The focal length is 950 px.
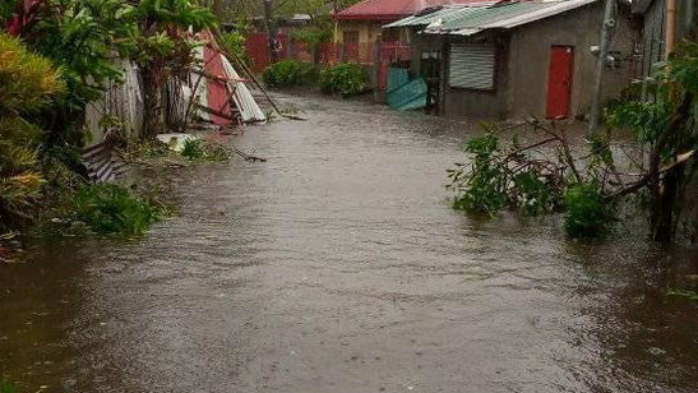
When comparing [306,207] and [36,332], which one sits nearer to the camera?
[36,332]

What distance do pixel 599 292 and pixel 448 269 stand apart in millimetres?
1212

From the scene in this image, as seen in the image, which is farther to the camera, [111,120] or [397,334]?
[111,120]

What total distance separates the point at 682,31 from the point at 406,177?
4.35m

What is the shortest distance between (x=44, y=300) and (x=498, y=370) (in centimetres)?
312

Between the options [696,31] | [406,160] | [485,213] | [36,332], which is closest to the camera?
[36,332]

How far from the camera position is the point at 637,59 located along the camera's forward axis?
71.2 feet

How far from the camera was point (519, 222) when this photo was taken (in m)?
9.92

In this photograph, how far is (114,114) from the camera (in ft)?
47.0

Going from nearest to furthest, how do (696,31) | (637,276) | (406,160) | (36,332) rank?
(36,332), (637,276), (696,31), (406,160)

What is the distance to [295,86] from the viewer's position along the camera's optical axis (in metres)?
38.9

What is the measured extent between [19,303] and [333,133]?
560 inches

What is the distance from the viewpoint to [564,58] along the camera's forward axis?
81.5 ft

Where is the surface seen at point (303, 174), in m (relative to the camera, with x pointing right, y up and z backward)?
(-0.65, 0.31, -13.43)

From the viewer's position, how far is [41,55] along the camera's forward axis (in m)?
8.16

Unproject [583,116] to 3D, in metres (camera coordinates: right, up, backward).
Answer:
(6.09, 2.07, -24.89)

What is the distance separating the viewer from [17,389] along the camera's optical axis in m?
4.73

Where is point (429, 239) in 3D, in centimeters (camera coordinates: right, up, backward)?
(75, -40, -894)

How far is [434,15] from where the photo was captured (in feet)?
100

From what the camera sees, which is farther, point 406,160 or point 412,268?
point 406,160

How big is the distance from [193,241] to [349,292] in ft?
7.00

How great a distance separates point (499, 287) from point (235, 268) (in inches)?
80.9

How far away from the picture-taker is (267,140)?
18.1 m
